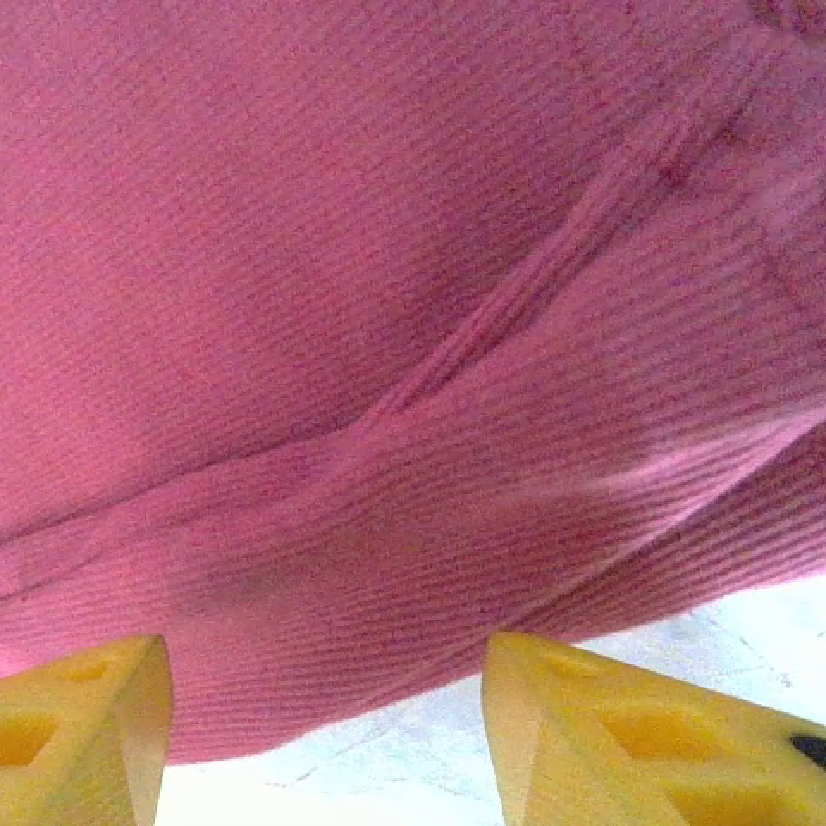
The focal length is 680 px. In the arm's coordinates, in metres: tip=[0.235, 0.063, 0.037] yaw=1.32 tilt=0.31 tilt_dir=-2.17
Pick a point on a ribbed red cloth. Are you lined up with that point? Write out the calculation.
Ribbed red cloth: pixel (319, 343)
Going straight down, the gripper lands at: (357, 590)
Offset right in the image ≈ -0.009 m
Offset up in the image ≈ 0.039 m
Image right, in the arm's axes = (cos(yaw), sin(yaw)) = (cos(1.32), sin(1.32)) = (0.248, 0.969)
Image up, in the arm's axes = (-sin(yaw), cos(yaw)) = (-0.969, 0.248)
Move = offset right × image right + offset up × image up = -0.009 × (0.248, 0.969) + 0.039 × (-0.969, 0.248) = (-0.040, 0.001) m
New position = tip + move = (0.235, 0.063) + (-0.040, 0.001) = (0.195, 0.064) m
Length of the move = √((-0.040)² + 0.001²) = 0.040 m
Lined up (within 0.02 m)? 0.040 ≥ 0.02, so no
